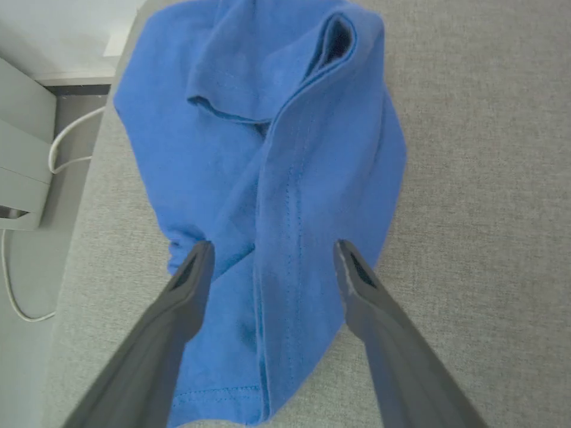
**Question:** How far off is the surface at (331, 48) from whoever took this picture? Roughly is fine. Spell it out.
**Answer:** fourteen centimetres

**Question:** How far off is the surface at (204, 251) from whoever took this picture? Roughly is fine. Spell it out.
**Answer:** nine centimetres

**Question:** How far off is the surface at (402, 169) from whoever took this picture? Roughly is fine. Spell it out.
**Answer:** sixteen centimetres

